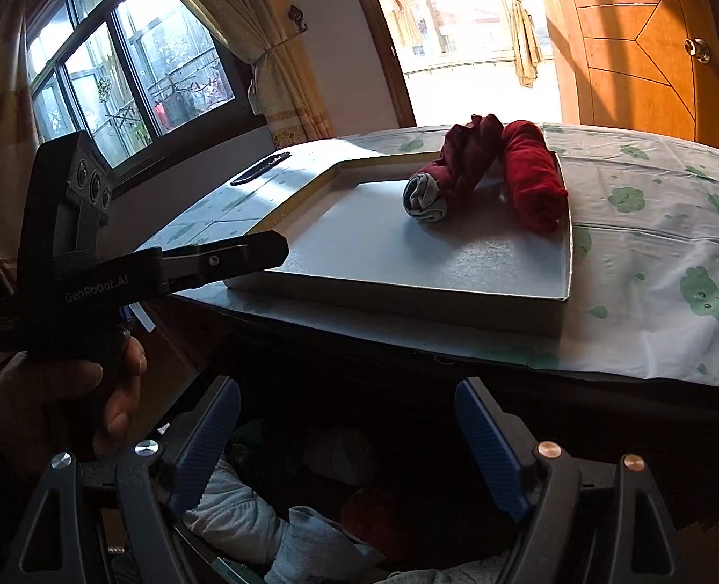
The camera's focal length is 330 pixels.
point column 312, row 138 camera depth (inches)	43.9
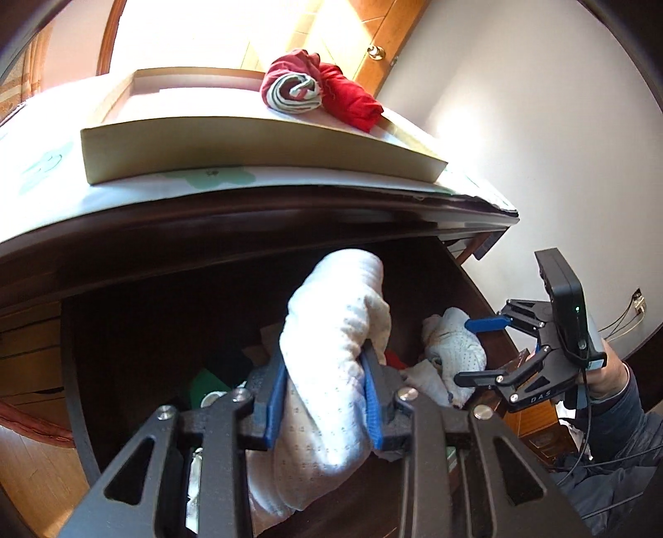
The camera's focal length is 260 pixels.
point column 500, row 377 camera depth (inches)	7.0
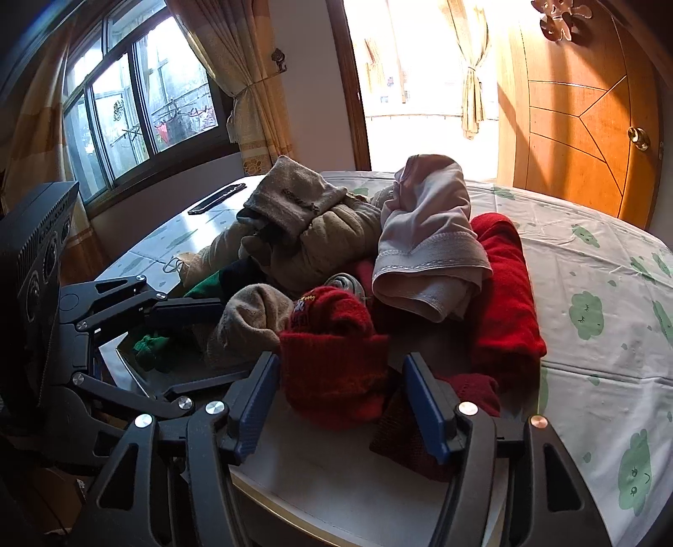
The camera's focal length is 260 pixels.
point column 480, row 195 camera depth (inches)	14.4
